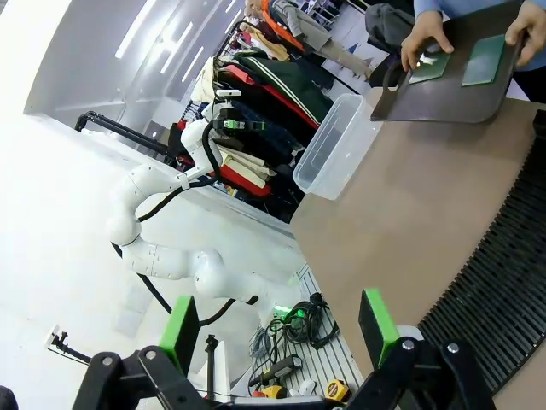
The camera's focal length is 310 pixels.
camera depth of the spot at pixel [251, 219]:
220.3 cm
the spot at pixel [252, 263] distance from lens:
215.8 cm
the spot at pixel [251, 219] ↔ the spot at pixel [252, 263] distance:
31.7 cm
